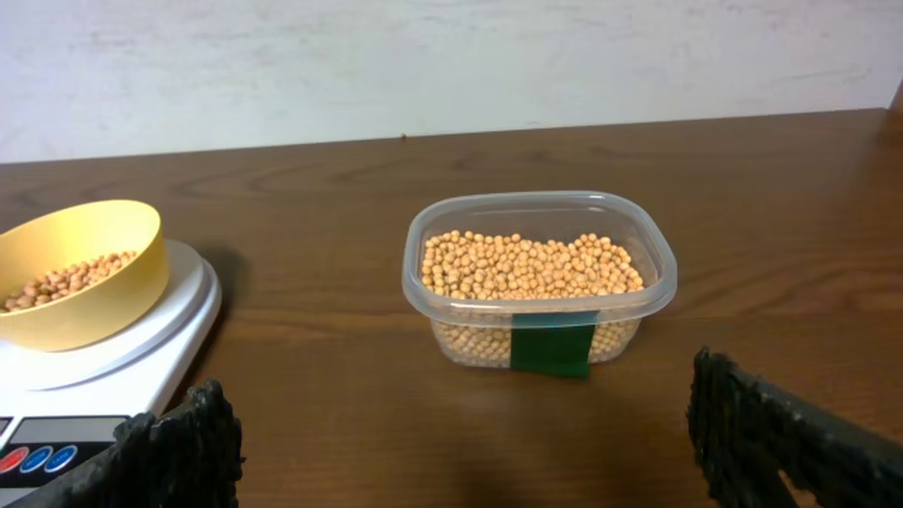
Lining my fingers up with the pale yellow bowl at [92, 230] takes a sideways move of 26.6 centimeters left.
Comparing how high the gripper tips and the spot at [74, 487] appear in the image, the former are higher.
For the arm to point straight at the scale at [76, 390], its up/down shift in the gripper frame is 12.1 centimeters down.
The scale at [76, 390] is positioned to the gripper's left.
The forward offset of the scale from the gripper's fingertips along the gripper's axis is 14.4 centimeters.
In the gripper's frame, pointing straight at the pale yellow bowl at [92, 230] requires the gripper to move down.
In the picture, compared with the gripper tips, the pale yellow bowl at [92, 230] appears higher.
